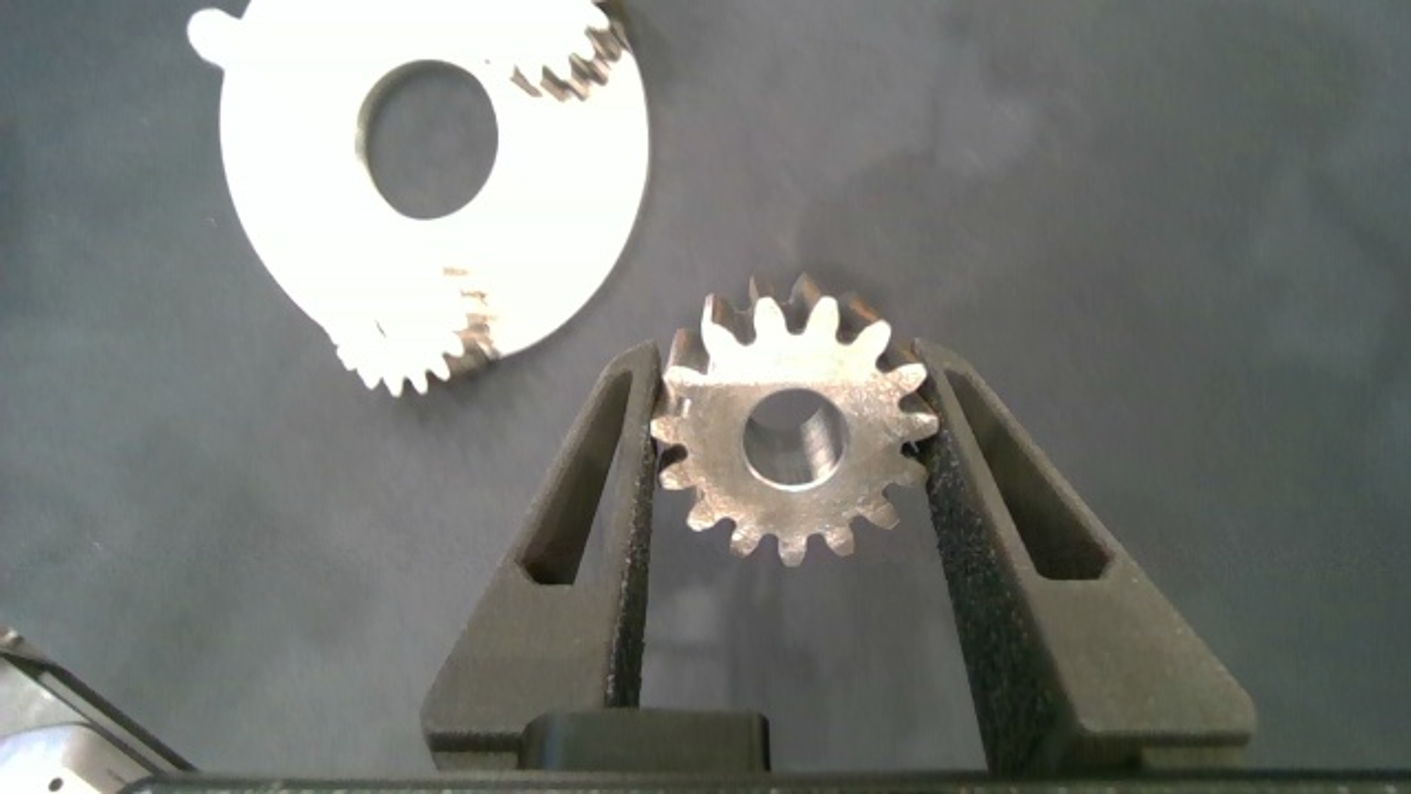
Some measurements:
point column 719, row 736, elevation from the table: 17cm
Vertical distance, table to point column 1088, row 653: 16cm
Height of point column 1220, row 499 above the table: 0cm
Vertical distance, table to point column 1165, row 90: 0cm
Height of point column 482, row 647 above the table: 16cm
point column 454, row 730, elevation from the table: 17cm
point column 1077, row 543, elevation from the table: 14cm
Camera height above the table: 22cm
